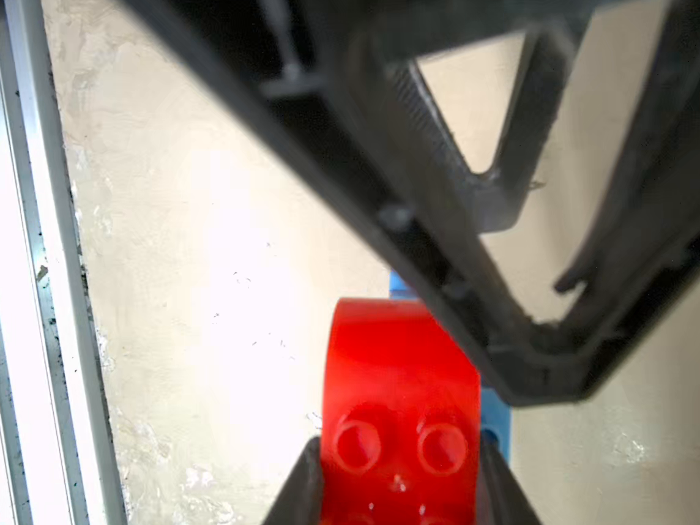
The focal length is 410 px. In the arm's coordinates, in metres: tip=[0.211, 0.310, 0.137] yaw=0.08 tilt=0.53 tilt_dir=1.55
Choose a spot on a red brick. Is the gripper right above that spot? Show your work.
Red brick: pixel (391, 371)
Spot straight below the gripper: (402, 474)
Gap right in the picture: about -0.003 m
Gap up in the picture: about 0.025 m
Picture right, in the arm's axes = (cos(yaw), sin(yaw)) = (cos(0.08), sin(0.08)) = (0.997, 0.080)
Picture up, in the arm's axes = (-sin(yaw), cos(yaw)) = (-0.080, 0.997)
Move = gap right * picture right + gap up * picture up = -0.003 * (0.997, 0.080) + 0.025 * (-0.080, 0.997) = (-0.005, 0.025) m
Goal = tip + move = (0.211, 0.310) + (-0.005, 0.025) = (0.206, 0.335) m
Distance to move = sqrt((-0.005)^2 + 0.025^2) = 0.025 m
Lined up (within 0.02 m)? 0.025 >= 0.02, so no
